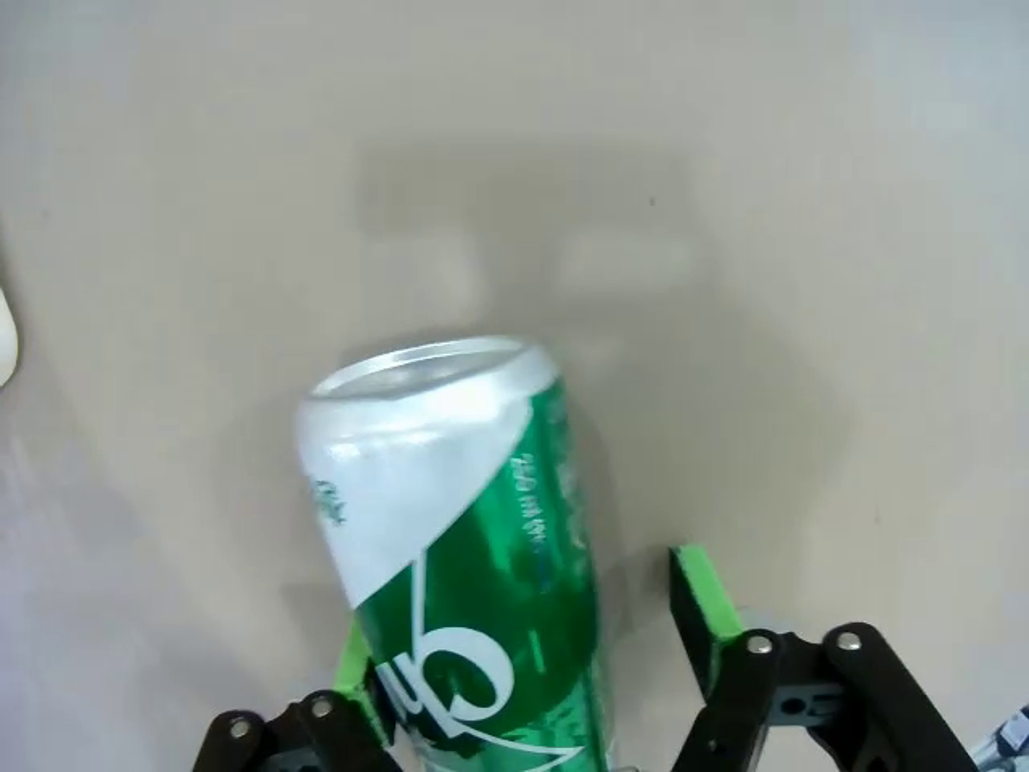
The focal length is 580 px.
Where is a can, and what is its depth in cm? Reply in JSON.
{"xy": [438, 451], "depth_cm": 8.3}
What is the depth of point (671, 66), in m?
0.11
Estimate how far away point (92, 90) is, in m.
0.10
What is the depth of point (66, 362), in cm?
11.5
